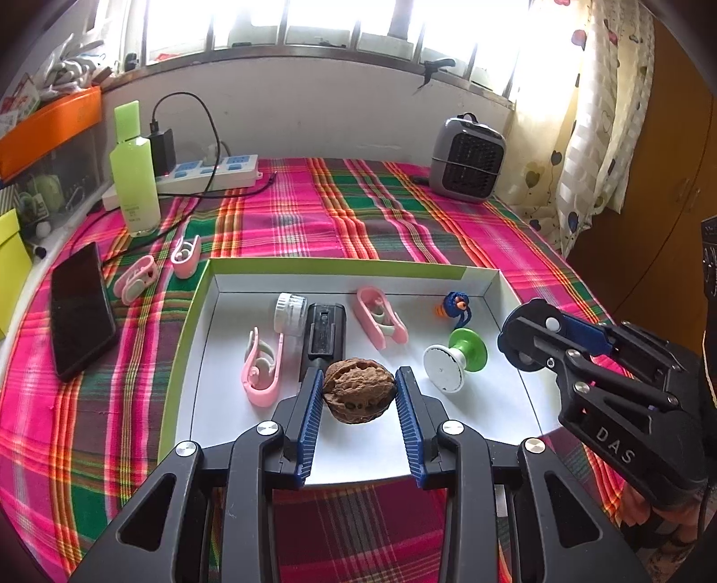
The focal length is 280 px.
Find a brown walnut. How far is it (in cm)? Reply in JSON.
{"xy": [359, 395], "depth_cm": 10.2}
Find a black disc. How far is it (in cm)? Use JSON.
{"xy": [531, 334], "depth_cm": 13.2}
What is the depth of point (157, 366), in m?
0.15
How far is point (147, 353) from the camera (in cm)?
15.5
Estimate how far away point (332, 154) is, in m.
0.52
